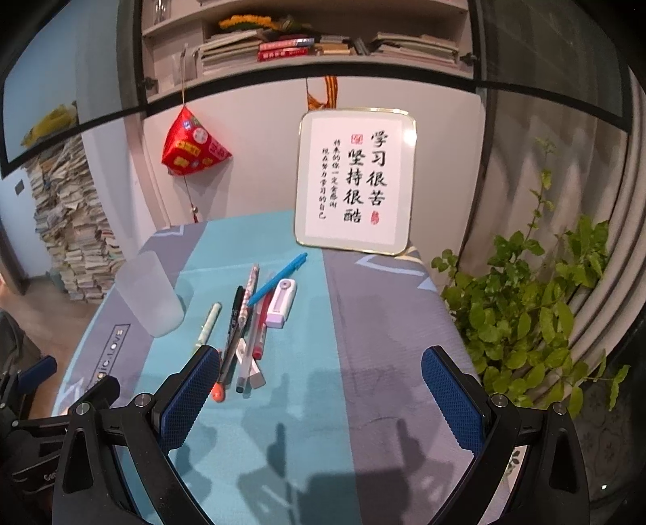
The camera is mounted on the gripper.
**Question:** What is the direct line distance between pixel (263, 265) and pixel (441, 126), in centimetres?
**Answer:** roughly 63.1 centimetres

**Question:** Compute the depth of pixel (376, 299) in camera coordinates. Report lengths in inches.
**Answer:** About 12.7 inches.

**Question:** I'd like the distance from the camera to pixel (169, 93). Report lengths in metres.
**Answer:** Roughly 0.481 metres.

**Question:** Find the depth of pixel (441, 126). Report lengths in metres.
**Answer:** It's 0.563 metres away.

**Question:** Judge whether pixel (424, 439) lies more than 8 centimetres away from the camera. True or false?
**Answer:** true

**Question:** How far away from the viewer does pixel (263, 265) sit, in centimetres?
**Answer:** The depth is 39.2 centimetres.

